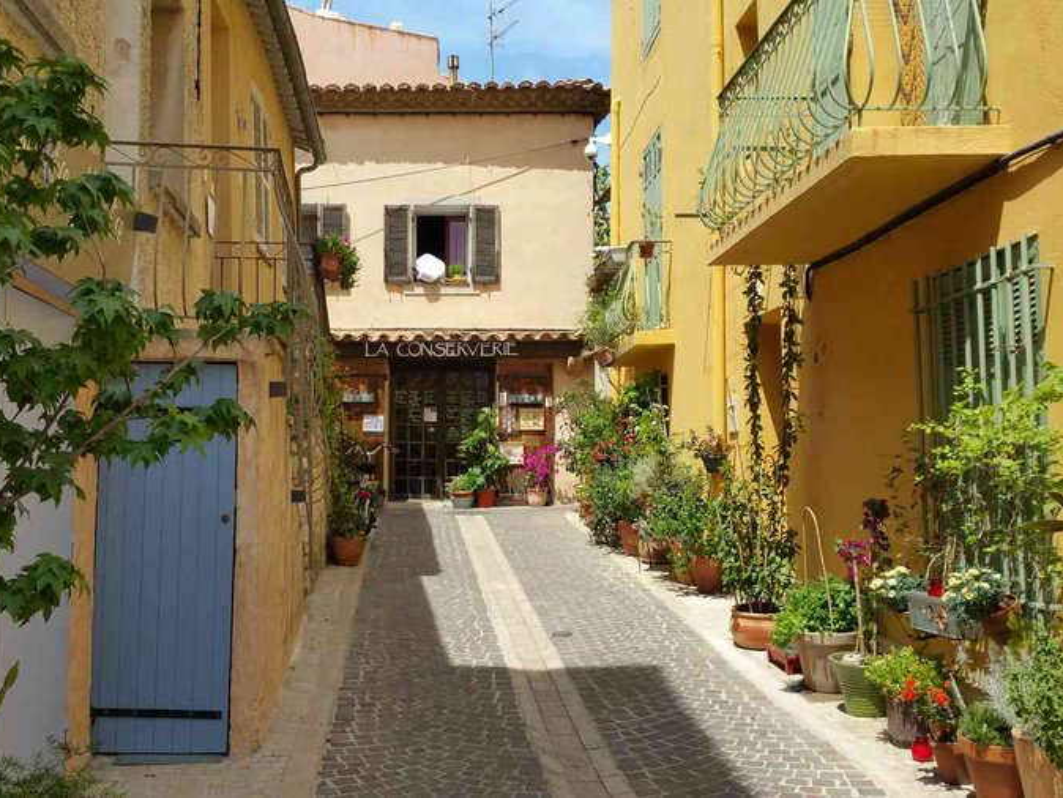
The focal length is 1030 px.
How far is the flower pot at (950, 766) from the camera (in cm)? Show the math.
Endpoints: (950, 742), (950, 784)
Real size ≈ 20.5 cm
Size in pixels = 784 - 742 = 42 px
Depth = focal length · real size / size in pixels = 1030 · 20.5 / 42 = 502.7 cm
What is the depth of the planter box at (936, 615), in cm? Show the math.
Endpoints: (907, 609), (978, 626)
Real size ≈ 37.2 cm
Size in pixels = √((978 - 907)² + (626 - 609)²) = 73 px
Depth = focal length · real size / size in pixels = 1030 · 37.2 / 73 = 524.9 cm
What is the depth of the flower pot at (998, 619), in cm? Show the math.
Endpoints: (985, 634), (1019, 601)
Real size ≈ 22.9 cm
Size in pixels = √((1019 - 985)² + (634 - 601)²) = 47 px
Depth = focal length · real size / size in pixels = 1030 · 22.9 / 47 = 501.9 cm
